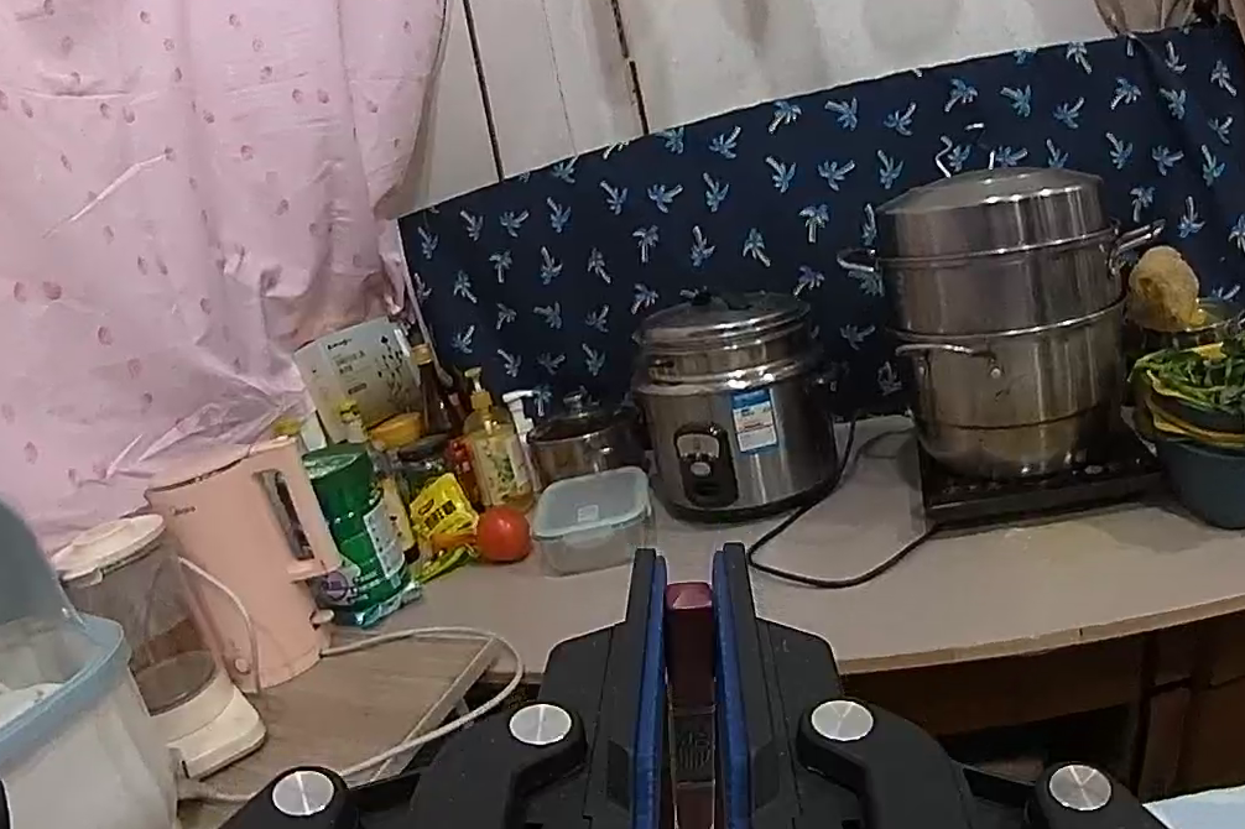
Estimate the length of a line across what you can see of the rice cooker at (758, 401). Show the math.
True size ≈ 23.0 cm
Edge pixels: (646, 418), (826, 392)
Size in pixels = √((826 - 646)² + (418 - 392)²) = 182 px
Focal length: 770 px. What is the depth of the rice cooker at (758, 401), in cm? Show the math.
Distance from the camera = focal length × true size / size in pixels = 770 × 23.0 / 182 = 97.3 cm
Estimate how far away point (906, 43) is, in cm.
112.2
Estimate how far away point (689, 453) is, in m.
0.944
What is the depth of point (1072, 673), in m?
0.700
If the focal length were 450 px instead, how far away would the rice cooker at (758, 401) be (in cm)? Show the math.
Distance from the camera = focal length × true size / size in pixels = 450 × 23.0 / 182 = 56.9 cm
